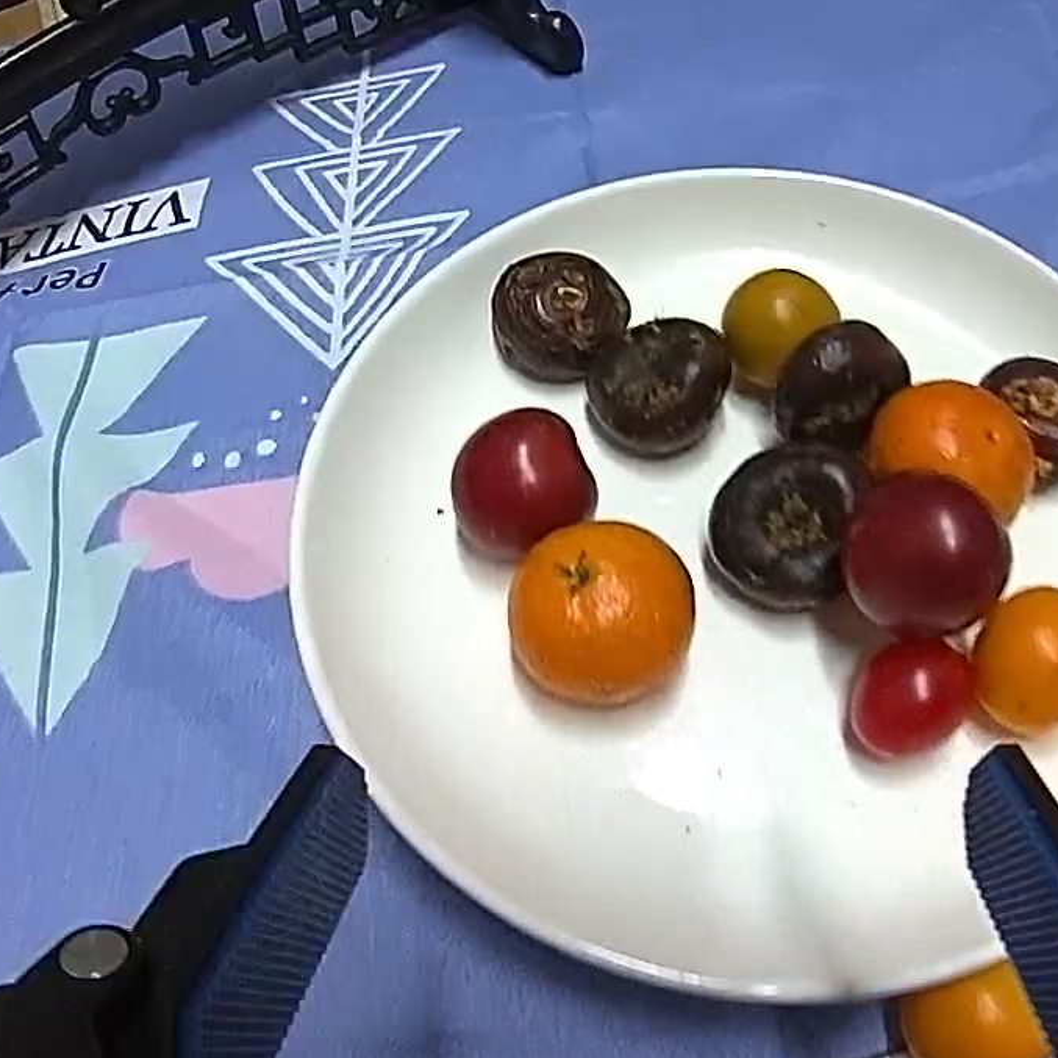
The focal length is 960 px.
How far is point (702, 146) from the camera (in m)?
0.38
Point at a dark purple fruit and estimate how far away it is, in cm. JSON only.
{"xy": [829, 394], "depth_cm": 25.3}
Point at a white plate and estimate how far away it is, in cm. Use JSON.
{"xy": [697, 838], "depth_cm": 22.1}
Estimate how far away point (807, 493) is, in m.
0.24
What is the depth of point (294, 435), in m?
0.30
